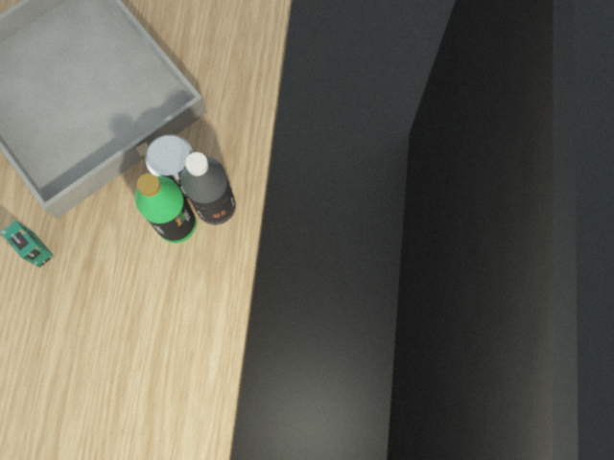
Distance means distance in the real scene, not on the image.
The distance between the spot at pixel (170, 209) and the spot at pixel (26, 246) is 250 mm.
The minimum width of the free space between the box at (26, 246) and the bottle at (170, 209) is 173 mm.
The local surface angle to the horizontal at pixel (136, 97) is 0 degrees.
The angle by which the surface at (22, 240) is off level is 1 degree.
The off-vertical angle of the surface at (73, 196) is 0 degrees.
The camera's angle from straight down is 16 degrees.
